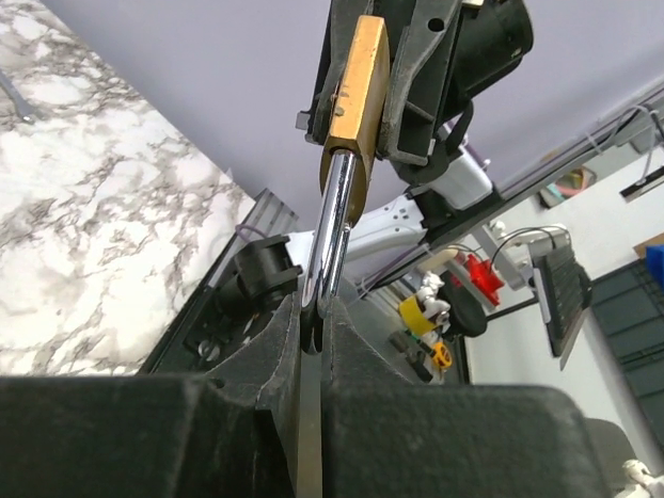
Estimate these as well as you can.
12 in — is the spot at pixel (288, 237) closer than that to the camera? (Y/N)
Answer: N
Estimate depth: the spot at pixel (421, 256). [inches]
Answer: The spot at pixel (421, 256) sits about 32.8 in away.
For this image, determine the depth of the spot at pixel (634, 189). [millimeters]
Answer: Its depth is about 535 mm.
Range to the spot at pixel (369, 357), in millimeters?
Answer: Its depth is about 90 mm.
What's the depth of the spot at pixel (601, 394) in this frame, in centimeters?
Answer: Maybe 208.3 cm.
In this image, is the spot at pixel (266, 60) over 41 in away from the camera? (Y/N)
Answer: N
